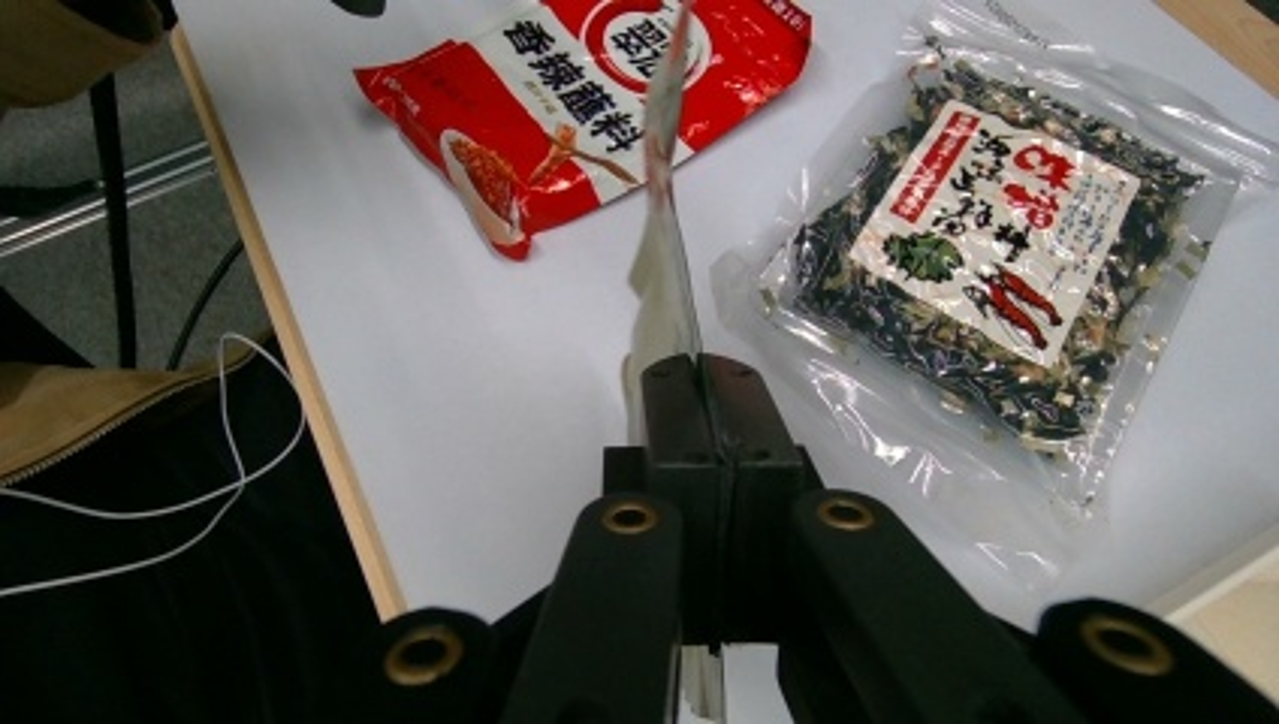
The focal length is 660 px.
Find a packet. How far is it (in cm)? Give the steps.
Location: (975, 263)
Edges: (836, 128), (1153, 369)
Apparent size = √((1153 - 836)² + (369 - 128)²) = 398 px
Real size ≈ 17.9 cm
Distance = focal length · real size / apparent size = 660 · 17.9 / 398 = 29.7 cm
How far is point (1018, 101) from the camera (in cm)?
33.6
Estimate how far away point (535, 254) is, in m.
0.33
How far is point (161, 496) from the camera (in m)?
0.36
